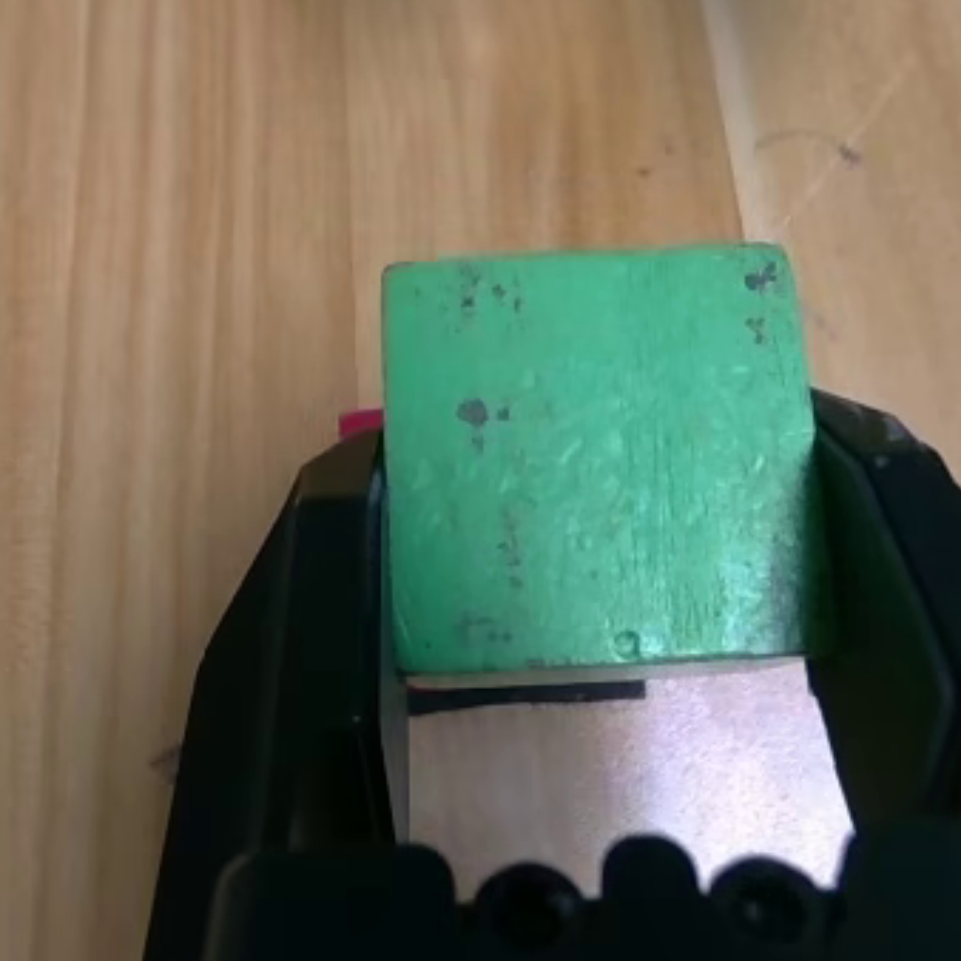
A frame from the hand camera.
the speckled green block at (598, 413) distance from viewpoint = 111 millimeters
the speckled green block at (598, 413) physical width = 41 millimeters
